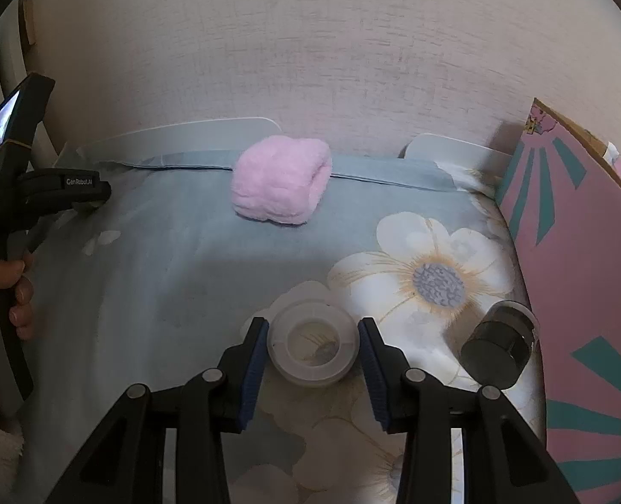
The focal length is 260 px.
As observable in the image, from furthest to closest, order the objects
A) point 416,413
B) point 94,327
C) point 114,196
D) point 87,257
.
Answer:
point 114,196 → point 87,257 → point 94,327 → point 416,413

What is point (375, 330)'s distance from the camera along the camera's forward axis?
0.10 m

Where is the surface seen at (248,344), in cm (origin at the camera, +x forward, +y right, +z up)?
(9.4, -2.4, -3.5)

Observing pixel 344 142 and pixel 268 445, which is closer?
pixel 268 445

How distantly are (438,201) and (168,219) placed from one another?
192 millimetres

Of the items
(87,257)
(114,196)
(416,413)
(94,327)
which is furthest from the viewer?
(114,196)

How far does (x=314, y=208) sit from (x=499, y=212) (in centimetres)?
14.7

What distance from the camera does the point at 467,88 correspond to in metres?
0.13

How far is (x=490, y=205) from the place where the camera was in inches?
6.79

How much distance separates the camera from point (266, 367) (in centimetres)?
10.6

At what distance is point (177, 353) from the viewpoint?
10.8 cm

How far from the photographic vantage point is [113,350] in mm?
106

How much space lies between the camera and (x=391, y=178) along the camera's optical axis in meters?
0.18

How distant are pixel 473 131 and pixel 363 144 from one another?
8.9 centimetres

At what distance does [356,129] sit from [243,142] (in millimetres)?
87

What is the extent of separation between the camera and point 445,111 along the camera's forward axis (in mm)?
151

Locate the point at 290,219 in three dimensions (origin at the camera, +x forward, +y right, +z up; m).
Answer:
(0.146, -0.011, 0.018)

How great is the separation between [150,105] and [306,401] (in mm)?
242

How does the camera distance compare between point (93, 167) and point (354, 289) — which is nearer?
point (354, 289)

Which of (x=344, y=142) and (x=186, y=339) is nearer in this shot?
(x=186, y=339)

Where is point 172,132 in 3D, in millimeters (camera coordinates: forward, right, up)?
(187, -119, 104)

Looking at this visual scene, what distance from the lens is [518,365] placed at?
75 mm

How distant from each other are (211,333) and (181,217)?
0.293ft
